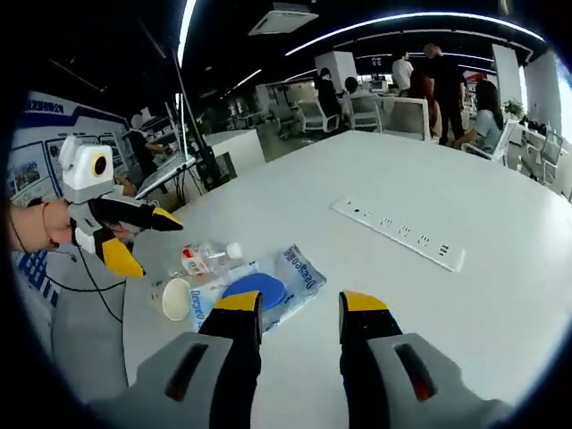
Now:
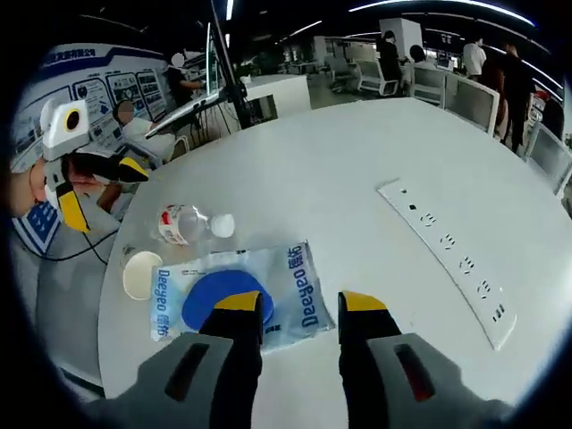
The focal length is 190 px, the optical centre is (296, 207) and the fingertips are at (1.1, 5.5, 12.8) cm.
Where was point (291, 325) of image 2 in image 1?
[300, 291]
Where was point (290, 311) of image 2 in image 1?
[297, 283]
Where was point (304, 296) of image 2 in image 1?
[302, 272]
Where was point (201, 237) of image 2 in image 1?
[218, 262]
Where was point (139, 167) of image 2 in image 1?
[173, 217]
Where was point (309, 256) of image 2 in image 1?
[298, 251]
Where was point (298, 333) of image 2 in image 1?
[306, 294]
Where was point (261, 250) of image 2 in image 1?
[265, 258]
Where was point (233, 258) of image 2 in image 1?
[248, 268]
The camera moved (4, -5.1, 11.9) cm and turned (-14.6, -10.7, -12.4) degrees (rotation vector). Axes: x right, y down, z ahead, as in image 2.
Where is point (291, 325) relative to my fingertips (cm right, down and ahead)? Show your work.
Same point in image 1: (300, 291)
Lens distortion: too large to triangulate
Estimated depth ~ 14.6 cm
Right of the camera ~ -0.5 cm
Down from the camera ~ 10.6 cm
Offset = (right, down, depth) - fingertips = (-0.5, 10.6, 14.6) - (1.1, 5.5, 12.8) = (-1.6, 5.1, 1.8) cm
If I closed now, would that point be between the fingertips? no
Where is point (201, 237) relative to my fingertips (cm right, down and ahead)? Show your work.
Same point in image 1: (218, 262)
Lens distortion: small
Corrected for the turn = (218, 262) rotated by (14.6, 10.7, 12.4) degrees = (254, 198)
Shift in x = 254 - 201 = 53 px
Pixels from centre = 254 - 296 = -42 px
Depth = (focal length * move right - pixels from centre * move ahead) / shift = (190 * 4 - (-42) * 11.9) / 53 = (760 - (-499.8)) / 53 = 1259.8 / 53 = 23.8 cm
Right of the camera ~ -13.3 cm
Down from the camera ~ 4.1 cm
Offset = (right, down, depth) - fingertips = (-13.3, 4.1, 23.8) - (1.1, 5.5, 12.8) = (-14.4, -1.4, 11.0) cm
If I closed now, would that point be between the fingertips? no
